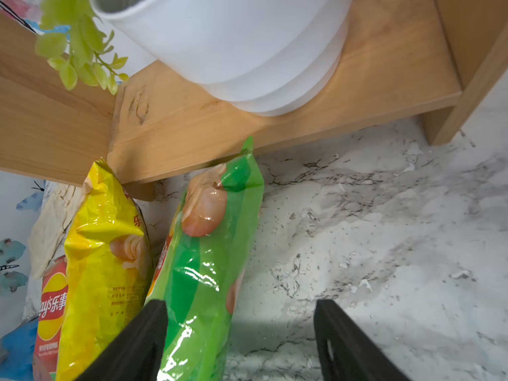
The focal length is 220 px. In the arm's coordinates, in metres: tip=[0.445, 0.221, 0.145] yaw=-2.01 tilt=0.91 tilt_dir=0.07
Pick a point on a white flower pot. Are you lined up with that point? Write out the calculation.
White flower pot: pixel (254, 42)
Spot straight below the gripper: (313, 287)
Gap right in the picture ≈ 0.022 m (measured parallel to the ground, though from here the point appears left of the landing spot)
Gap up in the picture ≈ 0.103 m
Picture right, in the arm's axes = (cos(yaw), sin(yaw)) = (cos(-2.01), sin(-2.01)) = (-0.425, -0.905)
Picture up, in the arm's axes = (-sin(yaw), cos(yaw)) = (0.905, -0.425)
Move = gap right × picture right + gap up × picture up = 0.022 × (-0.425, -0.905) + 0.103 × (0.905, -0.425) = (0.084, -0.064) m
New position = tip + move = (0.445, 0.221) + (0.084, -0.064) = (0.529, 0.157) m
Length of the move = √(0.084² + (-0.064)²) = 0.106 m
Lined up (within 0.02 m)? 0.106 ≥ 0.02, so no
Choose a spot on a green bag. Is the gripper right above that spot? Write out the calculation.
Green bag: pixel (213, 226)
Spot straight below the gripper: (313, 287)
Gap right in the picture ≈ -0.022 m
Gap up in the picture ≈ 0.038 m
Picture right, in the arm's axes = (cos(yaw), sin(yaw)) = (cos(-2.01), sin(-2.01)) = (-0.425, -0.905)
Picture up, in the arm's axes = (-sin(yaw), cos(yaw)) = (0.905, -0.425)
Move = gap right × picture right + gap up × picture up = -0.022 × (-0.425, -0.905) + 0.038 × (0.905, -0.425) = (0.044, 0.004) m
New position = tip + move = (0.445, 0.221) + (0.044, 0.004) = (0.489, 0.225) m
Length of the move = √(0.044² + 0.004²) = 0.044 m
Lined up (within 0.02 m)? 0.044 ≥ 0.02, so no
